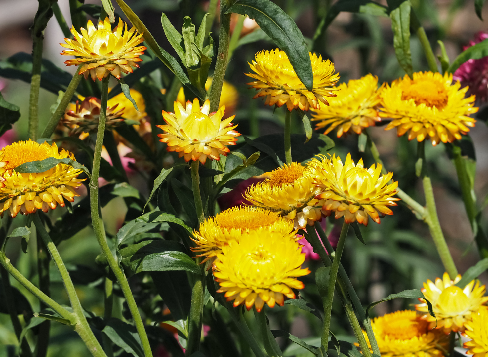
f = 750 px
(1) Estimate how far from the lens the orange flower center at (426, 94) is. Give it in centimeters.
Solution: Approx. 50.0 cm.
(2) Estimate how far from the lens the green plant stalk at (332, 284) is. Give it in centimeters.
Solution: Approx. 37.8 cm.
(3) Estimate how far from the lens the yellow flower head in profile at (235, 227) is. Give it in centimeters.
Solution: Approx. 37.6 cm.
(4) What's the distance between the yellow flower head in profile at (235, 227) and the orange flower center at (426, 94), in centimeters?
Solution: Approx. 19.4 cm.
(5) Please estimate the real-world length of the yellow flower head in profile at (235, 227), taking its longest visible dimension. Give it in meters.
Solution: Approx. 0.050 m.
